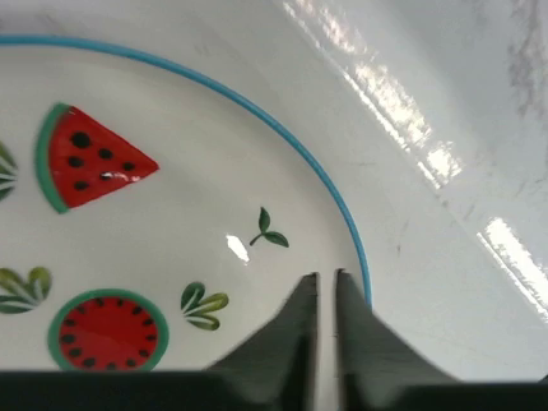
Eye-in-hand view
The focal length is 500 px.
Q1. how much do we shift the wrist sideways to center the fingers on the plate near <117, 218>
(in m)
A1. left: 0.074 m

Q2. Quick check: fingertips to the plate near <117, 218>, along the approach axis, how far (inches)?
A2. 1.3 in

